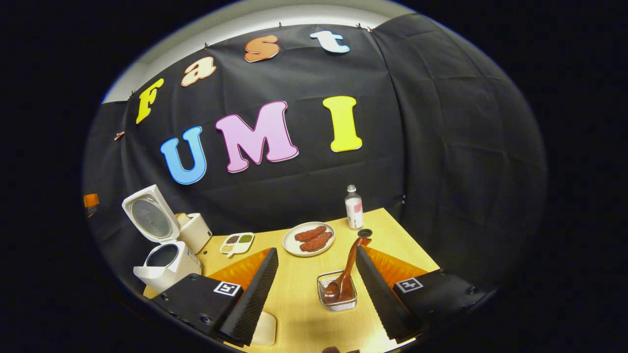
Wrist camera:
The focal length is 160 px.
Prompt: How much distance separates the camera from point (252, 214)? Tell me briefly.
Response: Somewhere near 760 mm.

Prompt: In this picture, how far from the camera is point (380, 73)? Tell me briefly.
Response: Somewhere near 638 mm.

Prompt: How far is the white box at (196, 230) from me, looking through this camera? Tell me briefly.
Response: Depth: 580 mm.

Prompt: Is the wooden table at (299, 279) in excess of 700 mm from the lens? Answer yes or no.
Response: no

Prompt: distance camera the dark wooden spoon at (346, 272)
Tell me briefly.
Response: 266 mm.

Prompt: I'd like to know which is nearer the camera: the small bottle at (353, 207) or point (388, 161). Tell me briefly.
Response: The small bottle at (353, 207).

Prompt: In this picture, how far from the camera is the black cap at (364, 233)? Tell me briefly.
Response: Approximately 519 mm.

